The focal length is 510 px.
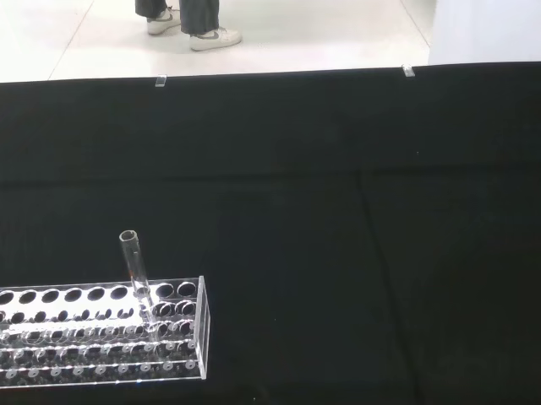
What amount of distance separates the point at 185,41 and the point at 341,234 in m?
2.54

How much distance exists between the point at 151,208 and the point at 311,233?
0.24m

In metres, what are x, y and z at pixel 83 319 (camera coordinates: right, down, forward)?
(-0.199, 0.122, 0.546)

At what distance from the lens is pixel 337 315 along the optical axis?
0.61 m

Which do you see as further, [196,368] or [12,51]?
[12,51]

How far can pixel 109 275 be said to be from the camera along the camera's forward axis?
659 mm

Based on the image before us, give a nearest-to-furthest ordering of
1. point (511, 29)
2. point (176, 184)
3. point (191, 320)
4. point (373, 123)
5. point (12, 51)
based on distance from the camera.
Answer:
point (191, 320)
point (176, 184)
point (373, 123)
point (511, 29)
point (12, 51)

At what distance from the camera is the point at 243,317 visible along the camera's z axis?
0.61 meters

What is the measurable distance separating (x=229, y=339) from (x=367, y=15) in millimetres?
3076

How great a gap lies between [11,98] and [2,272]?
1.530ft

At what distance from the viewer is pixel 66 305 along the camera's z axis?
55.0 cm

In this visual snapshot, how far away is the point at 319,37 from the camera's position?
9.866 feet

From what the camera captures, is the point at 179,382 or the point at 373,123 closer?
the point at 179,382

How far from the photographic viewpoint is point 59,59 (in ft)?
9.23

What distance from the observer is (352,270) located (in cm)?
66.4

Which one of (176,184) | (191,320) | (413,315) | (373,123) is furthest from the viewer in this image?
(373,123)

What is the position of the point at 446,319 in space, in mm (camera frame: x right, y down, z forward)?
(203, 136, 608)

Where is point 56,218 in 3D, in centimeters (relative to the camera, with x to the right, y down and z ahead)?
(-30.8, 2.1, 73.9)

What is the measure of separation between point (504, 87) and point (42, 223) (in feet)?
2.85

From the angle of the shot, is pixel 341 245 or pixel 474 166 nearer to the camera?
pixel 341 245

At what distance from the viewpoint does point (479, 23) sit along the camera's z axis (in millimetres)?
1874

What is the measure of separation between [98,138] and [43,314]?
0.41m

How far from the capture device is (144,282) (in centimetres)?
53.7
